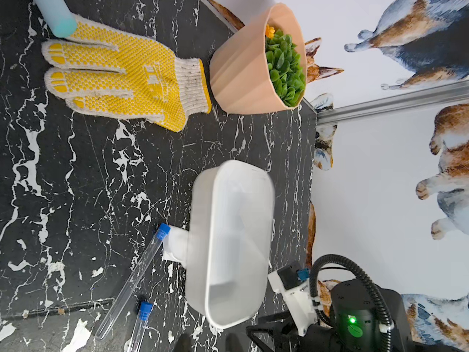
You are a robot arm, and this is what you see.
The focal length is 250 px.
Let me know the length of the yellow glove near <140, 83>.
23.3 centimeters
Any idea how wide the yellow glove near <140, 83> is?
11.0 centimeters
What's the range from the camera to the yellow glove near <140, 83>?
31.6 centimeters
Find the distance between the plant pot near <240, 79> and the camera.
36.8 centimeters
